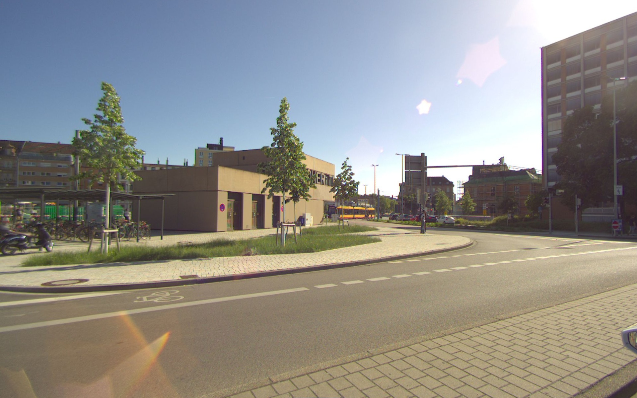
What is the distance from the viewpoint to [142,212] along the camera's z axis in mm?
26280

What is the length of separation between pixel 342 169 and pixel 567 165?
1458 inches

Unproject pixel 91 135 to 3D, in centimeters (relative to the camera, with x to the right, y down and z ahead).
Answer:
(-774, -213, 1101)

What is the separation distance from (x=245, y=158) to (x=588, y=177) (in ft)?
150

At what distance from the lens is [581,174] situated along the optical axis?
45.0 m

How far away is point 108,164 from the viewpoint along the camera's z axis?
11513 mm

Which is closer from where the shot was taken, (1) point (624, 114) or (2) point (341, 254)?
(2) point (341, 254)

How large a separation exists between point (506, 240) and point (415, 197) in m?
10.3

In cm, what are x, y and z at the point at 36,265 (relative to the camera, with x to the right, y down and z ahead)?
(-788, 171, 904)

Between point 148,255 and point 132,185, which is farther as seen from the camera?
point 132,185

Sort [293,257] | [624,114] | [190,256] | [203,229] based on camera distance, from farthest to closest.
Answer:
[624,114]
[203,229]
[190,256]
[293,257]

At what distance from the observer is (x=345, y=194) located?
26.4 metres

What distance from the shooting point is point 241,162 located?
3360 centimetres

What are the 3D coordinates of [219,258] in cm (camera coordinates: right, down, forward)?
(-315, 169, 1011)

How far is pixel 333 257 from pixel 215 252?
14.4ft

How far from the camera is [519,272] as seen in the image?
7.71 metres

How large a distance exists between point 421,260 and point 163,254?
27.2 ft

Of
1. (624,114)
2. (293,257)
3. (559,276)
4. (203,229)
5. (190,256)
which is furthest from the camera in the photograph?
(624,114)

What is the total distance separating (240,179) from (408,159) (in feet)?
44.4

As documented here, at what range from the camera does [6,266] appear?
9.10 metres

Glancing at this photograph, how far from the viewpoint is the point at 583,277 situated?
23.0 ft

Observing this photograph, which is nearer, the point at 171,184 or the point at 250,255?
the point at 250,255

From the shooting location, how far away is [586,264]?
28.8ft
